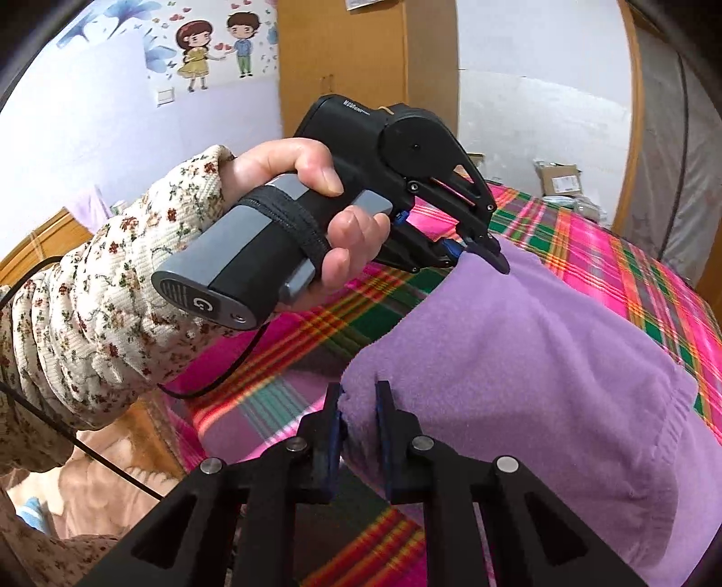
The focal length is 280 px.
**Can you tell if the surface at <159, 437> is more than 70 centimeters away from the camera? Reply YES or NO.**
NO.

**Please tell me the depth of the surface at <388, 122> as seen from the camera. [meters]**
Approx. 0.114 meters.

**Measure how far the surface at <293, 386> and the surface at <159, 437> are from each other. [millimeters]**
Approx. 427 millimeters.

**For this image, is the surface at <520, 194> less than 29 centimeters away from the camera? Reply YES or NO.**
NO.

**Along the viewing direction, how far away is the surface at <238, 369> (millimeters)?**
Approx. 185 millimeters.

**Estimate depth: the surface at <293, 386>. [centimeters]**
Approx. 17.5 centimeters.

